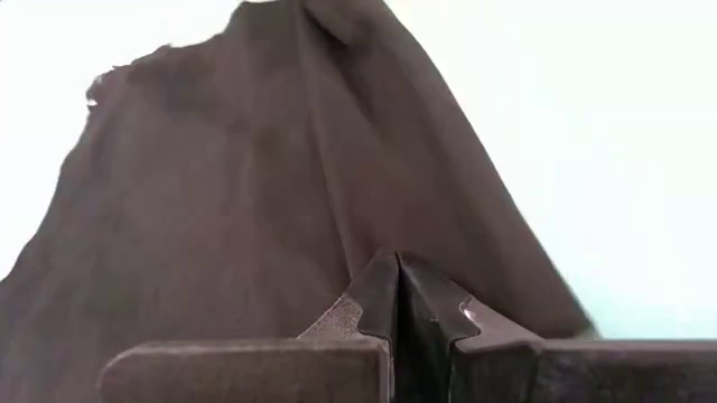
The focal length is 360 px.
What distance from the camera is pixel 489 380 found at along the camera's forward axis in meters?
0.05

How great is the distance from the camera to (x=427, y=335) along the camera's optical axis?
0.07 m

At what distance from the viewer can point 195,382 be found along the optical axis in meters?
0.04

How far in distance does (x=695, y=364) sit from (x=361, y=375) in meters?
0.03

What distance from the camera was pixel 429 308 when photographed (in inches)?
2.76

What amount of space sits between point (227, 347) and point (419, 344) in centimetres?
5.3

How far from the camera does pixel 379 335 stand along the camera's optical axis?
0.195 ft

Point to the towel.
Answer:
[375, 252]

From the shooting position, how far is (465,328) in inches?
2.42

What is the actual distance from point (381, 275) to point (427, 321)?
17 millimetres

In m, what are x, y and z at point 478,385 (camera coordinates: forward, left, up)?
(0.049, -0.016, -0.025)

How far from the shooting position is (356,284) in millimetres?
81

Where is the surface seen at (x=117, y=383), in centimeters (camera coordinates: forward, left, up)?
(3.6, 2.5, -1.8)

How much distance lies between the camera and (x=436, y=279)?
84mm
